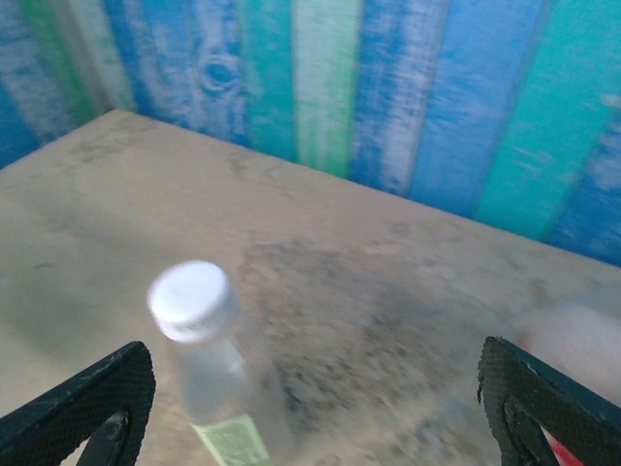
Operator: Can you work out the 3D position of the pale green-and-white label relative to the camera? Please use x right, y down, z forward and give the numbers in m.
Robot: (-0.048, 0.134, 0.240)
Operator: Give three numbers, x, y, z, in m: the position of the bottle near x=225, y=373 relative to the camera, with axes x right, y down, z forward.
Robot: (-0.045, 0.075, 0.200)
